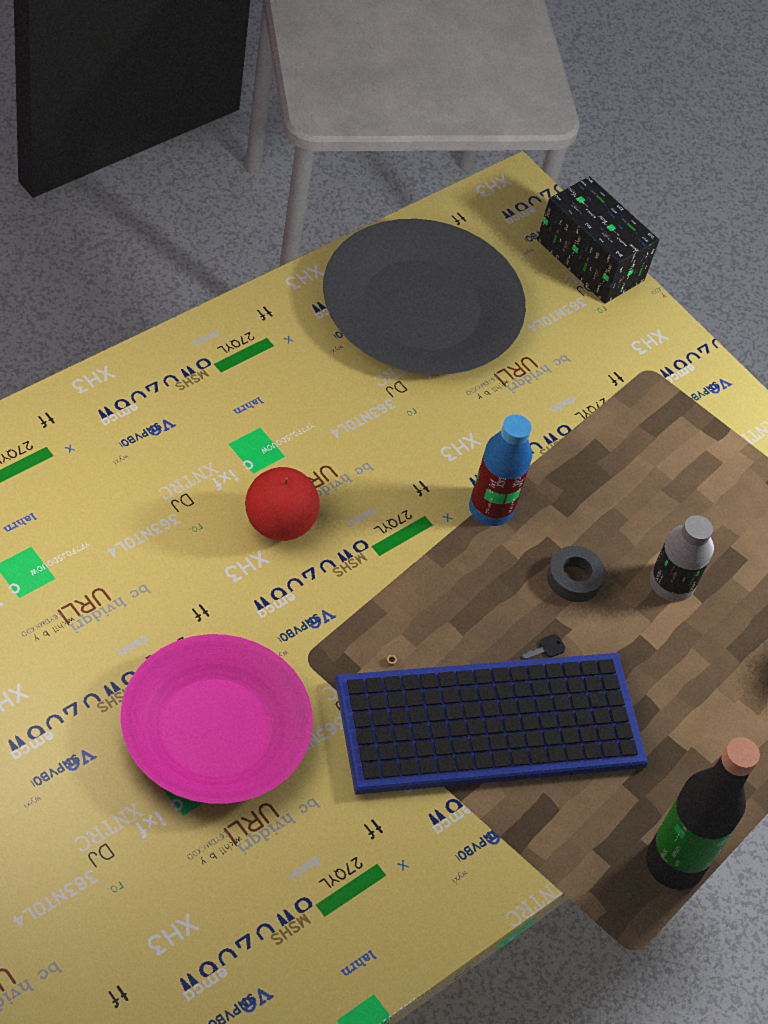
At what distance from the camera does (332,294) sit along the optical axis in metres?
2.219

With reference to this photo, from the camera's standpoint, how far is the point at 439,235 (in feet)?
7.545

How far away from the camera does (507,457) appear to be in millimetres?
1992

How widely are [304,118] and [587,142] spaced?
2.873ft

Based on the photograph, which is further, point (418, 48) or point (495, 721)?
point (418, 48)

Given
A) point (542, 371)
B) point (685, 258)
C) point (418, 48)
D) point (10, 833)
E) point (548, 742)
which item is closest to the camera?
point (10, 833)

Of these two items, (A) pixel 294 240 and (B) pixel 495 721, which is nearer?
(B) pixel 495 721

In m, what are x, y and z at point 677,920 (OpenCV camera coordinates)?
(0.401, 0.558, 2.606)

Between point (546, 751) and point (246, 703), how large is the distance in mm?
305

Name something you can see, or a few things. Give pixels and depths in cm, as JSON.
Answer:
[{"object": "plate", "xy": [424, 296], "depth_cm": 225.7}, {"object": "key", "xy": [547, 647], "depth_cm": 200.0}]

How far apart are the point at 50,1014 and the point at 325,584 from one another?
0.536 meters

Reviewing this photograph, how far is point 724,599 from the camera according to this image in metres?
2.070

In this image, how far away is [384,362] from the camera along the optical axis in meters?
2.167

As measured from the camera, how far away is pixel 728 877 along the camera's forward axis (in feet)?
8.706

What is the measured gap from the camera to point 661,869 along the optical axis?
6.065ft

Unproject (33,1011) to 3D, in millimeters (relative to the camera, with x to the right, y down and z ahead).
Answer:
(-314, 447, 1708)

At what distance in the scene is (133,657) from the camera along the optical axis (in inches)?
75.95

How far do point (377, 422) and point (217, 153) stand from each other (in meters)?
1.316
